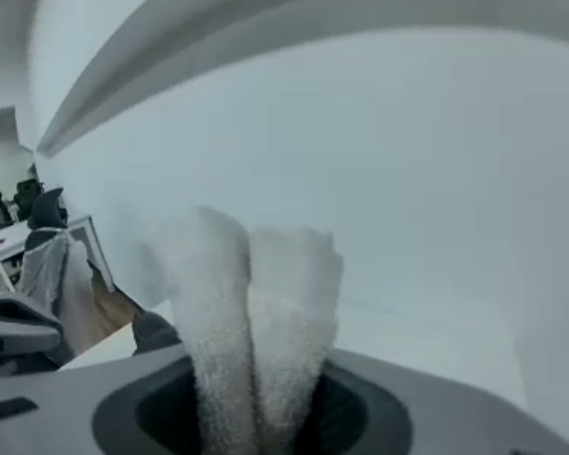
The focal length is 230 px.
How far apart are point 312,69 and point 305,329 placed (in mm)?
437

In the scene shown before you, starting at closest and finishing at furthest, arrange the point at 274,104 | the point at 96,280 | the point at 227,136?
the point at 274,104 → the point at 227,136 → the point at 96,280

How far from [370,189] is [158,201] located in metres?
0.738

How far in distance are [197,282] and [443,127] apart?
0.401m

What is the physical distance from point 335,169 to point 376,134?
9.8 cm

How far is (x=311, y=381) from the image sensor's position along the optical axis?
68 mm

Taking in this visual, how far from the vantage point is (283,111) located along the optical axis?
0.427 metres

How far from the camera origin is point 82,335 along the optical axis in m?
0.746

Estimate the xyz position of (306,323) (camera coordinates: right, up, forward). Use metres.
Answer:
(0.007, -0.030, 0.070)

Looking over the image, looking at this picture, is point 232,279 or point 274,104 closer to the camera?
point 232,279

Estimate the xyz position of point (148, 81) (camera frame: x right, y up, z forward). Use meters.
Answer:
(-0.432, 0.479, 0.588)

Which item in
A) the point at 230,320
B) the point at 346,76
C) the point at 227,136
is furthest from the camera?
the point at 227,136

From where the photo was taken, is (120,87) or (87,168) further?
(87,168)

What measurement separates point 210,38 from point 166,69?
0.196 metres

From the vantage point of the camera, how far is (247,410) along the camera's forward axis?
0.064 meters

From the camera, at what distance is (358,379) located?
67 millimetres

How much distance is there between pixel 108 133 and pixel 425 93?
118.7 centimetres

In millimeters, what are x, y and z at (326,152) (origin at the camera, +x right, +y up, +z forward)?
(80, 140, 420)

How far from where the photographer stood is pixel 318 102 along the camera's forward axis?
0.388 metres

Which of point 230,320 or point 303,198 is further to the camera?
point 303,198

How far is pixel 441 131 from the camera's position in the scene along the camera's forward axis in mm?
311

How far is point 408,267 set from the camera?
16.67 inches

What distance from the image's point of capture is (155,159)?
70.5 cm
